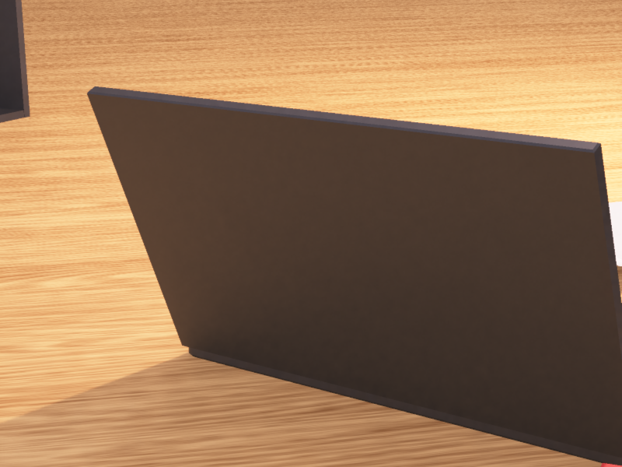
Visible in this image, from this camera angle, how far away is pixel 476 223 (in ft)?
2.12

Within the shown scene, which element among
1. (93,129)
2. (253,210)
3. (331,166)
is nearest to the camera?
(331,166)

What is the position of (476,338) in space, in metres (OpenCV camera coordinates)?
(0.090, 0.056, 0.695)

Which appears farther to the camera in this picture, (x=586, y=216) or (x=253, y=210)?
(x=253, y=210)

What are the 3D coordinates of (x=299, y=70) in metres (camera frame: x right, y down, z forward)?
(-0.018, -0.266, 2.102)

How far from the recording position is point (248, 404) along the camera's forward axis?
785 millimetres

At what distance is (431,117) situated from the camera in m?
1.68

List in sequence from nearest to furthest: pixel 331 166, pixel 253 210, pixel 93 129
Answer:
pixel 331 166 < pixel 253 210 < pixel 93 129

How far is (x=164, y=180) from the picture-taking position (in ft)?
2.51

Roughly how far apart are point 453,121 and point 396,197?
1.01m

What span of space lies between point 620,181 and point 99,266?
1.846 feet

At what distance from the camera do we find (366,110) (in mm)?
1738

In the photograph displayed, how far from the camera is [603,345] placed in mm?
646

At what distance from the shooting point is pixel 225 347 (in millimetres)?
835

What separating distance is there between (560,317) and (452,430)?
125 millimetres

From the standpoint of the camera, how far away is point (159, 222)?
79.3cm

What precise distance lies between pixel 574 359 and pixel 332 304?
151 mm

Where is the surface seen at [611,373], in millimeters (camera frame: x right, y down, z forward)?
(153, 71, 655)

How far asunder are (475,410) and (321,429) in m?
0.09

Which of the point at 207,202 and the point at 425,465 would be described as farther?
the point at 207,202

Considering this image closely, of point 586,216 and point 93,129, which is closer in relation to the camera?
point 586,216

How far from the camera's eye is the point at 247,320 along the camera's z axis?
0.80 metres

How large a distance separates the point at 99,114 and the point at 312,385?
0.697 feet
